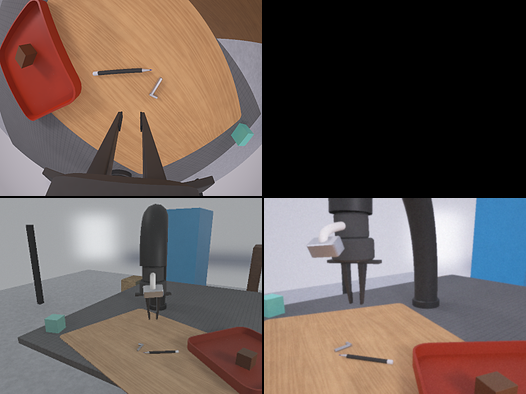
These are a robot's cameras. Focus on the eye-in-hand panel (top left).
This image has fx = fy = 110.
Prompt: Quick one: depth of the tray at (46, 68)?
[a] 14.2cm
[b] 30.1cm
[c] 20.7cm
[d] 9.8cm
Response: c

Prompt: depth of the cube at (242, 134)
[a] 37.9cm
[b] 21.9cm
Response: b

Prompt: Depth comparison between point (102, 145) and the block at (25, 55): which is farther?
[a] point (102, 145)
[b] the block at (25, 55)
Response: b

Prompt: Judging by depth only, is point (199, 137) nearer to the viewer than the pen at (120, 71)?
[a] Yes
[b] No
Response: b

Prompt: The cube at (242, 134) is how far from the pen at (120, 71)?
[a] 39.7cm
[b] 66.0cm
[c] 182.3cm
[d] 109.7cm
Response: a

